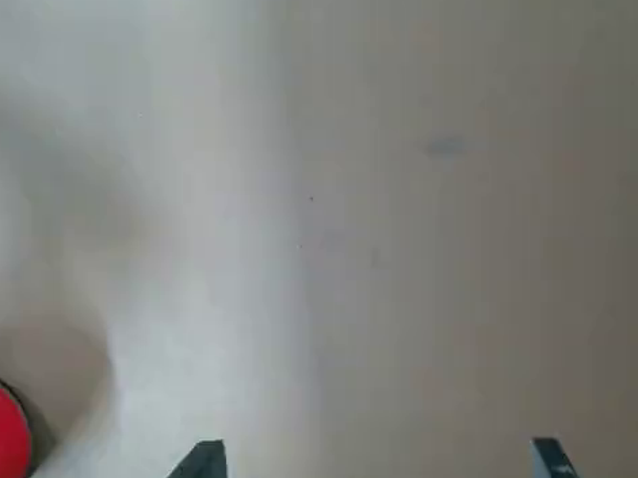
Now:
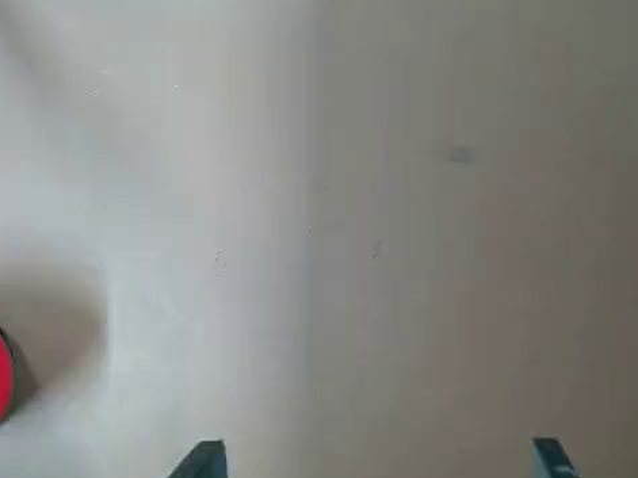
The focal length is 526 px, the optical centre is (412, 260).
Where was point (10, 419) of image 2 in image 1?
[33, 474]
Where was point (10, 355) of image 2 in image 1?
[23, 410]
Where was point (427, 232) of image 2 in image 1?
[424, 232]
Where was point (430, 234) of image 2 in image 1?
[427, 235]
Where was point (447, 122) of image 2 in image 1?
[429, 112]
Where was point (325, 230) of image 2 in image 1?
[317, 245]
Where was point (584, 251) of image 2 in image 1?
[594, 230]
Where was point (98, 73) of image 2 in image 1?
[60, 113]
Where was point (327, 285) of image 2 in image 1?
[327, 300]
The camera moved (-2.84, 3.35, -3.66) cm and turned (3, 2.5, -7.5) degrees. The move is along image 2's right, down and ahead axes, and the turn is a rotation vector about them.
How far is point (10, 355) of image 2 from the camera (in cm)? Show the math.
In image 1: (23, 410)
Lens distortion: small
Corrected for the turn = (23, 410) rotated by (-3, -2.5, 7.5) degrees = (-39, 389)
Disparity in x = -39 − 10 = -49 px
Pixels from centre = -39 − 412 = -451 px
Depth = (focal length × move right − pixels from centre × move ahead) ÷ disparity = (526 × (-2.84) − (-451) × (-3.66)) ÷ (-49) = (-1493.84 − 1650.66) ÷ (-49) = -3144.5 ÷ (-49) = 64.2 cm
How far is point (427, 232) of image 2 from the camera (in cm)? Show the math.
In image 1: (424, 232)
Lens distortion: small
Corrected for the turn = (424, 232) rotated by (-3, -2.5, 7.5) degrees = (403, 260)
Disparity in y = 260 − 232 = 28 px
Pixels from centre = 260 − 260 = 0 px
Depth = (focal length × move down − pixels from centre × move ahead) ÷ disparity = (526 × 3.35 − 0 × (-3.66)) ÷ 28 = (1762.1 − 0) ÷ 28 = 1762.1 ÷ 28 = 62.9 cm
